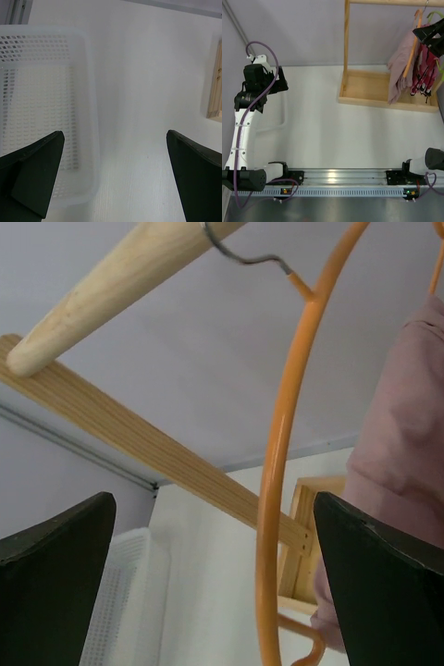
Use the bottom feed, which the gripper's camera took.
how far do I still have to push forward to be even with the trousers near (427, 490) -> about 4.1cm
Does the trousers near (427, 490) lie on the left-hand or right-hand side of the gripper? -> right
